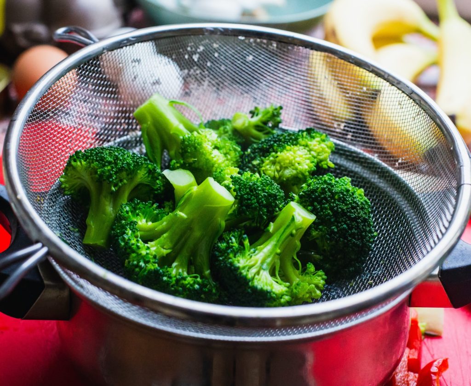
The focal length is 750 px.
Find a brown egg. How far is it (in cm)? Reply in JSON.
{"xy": [34, 66], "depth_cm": 54.7}
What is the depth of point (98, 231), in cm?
35.5
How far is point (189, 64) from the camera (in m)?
0.45
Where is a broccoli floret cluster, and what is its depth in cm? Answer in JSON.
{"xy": [224, 207], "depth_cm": 34.8}
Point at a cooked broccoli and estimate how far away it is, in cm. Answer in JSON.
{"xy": [174, 242], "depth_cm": 34.5}
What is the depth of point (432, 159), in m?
0.39
